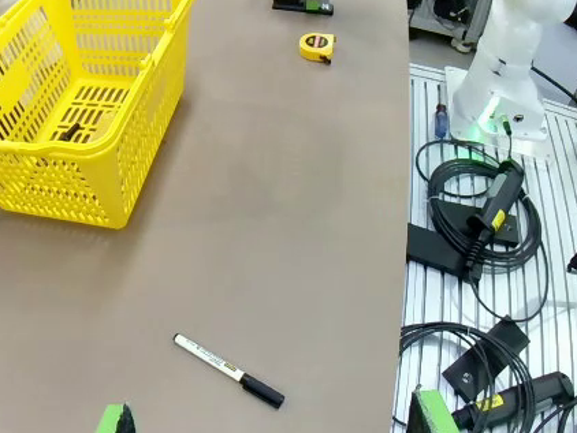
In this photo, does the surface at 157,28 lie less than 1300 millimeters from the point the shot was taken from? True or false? True.
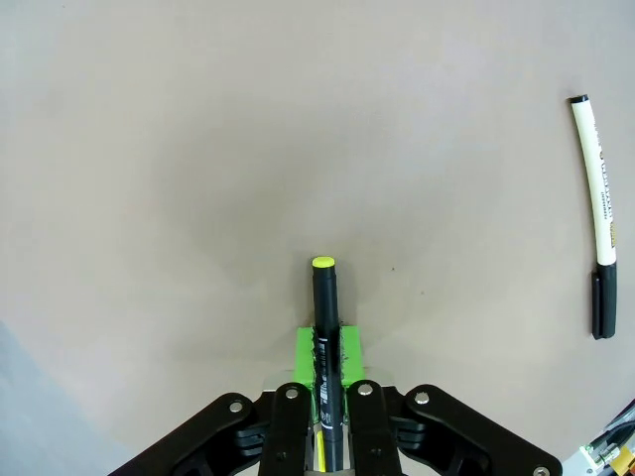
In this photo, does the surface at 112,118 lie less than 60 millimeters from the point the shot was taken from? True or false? False.
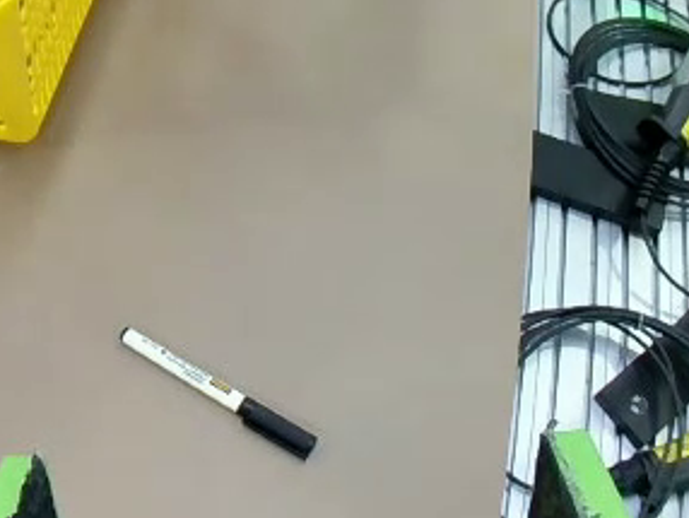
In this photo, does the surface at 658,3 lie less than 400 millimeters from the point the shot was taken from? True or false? False.
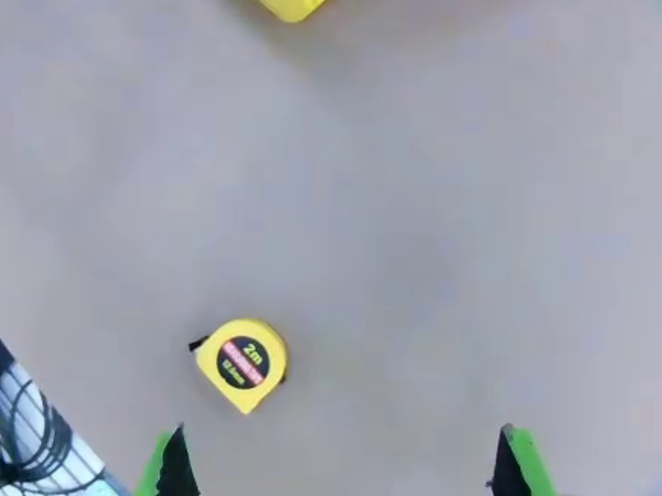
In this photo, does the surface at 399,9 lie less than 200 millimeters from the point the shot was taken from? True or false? False.
